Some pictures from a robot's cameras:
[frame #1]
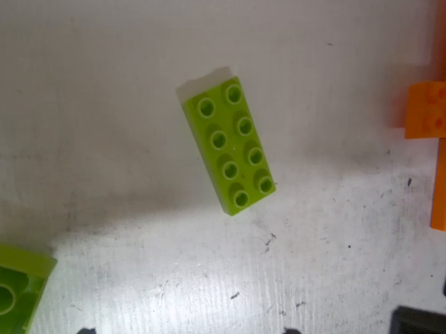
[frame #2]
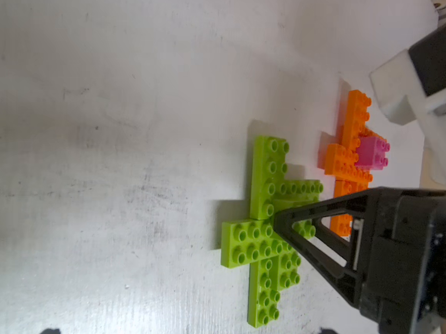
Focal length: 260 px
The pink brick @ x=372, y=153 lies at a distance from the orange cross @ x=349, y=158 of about 3 centimeters.
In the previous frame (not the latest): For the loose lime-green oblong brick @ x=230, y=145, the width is 3 centimeters.
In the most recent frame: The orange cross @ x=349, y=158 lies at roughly 29 centimeters from the camera.
